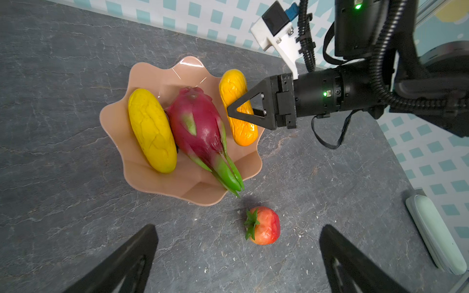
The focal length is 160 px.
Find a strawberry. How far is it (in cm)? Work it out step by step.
Position in the image: (262, 222)
Edges: (246, 227), (279, 223)
Span in the image = √((279 − 246)² + (227 − 223)²) = 33 px
Physical span ≈ 5.6 cm
Distance = focal length × physical span ÷ span in the image = 160 × 5.6 ÷ 33 = 27.2 cm
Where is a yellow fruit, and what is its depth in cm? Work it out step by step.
Position in the image: (147, 115)
Edges: (135, 90), (170, 172)
Span in the image = √((170 − 135)² + (172 − 90)²) = 89 px
Physical span ≈ 12.3 cm
Distance = focal length × physical span ÷ span in the image = 160 × 12.3 ÷ 89 = 22.1 cm
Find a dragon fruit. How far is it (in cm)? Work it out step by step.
Position in the image: (196, 123)
Edges: (183, 151), (225, 137)
Span in the image = √((225 − 183)² + (151 − 137)²) = 44 px
Physical span ≈ 6.7 cm
Distance = focal length × physical span ÷ span in the image = 160 × 6.7 ÷ 44 = 24.4 cm
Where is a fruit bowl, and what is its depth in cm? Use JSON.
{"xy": [189, 183], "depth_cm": 25.3}
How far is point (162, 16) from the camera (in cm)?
42.5
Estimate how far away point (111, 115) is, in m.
0.22
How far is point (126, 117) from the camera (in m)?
0.24
